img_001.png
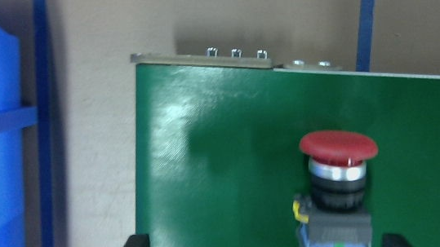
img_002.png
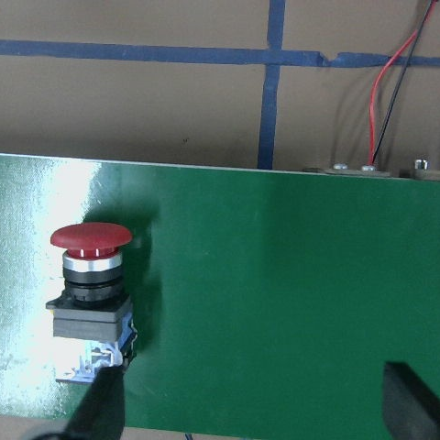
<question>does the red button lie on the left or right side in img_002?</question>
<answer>left</answer>
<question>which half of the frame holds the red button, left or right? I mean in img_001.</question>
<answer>right</answer>
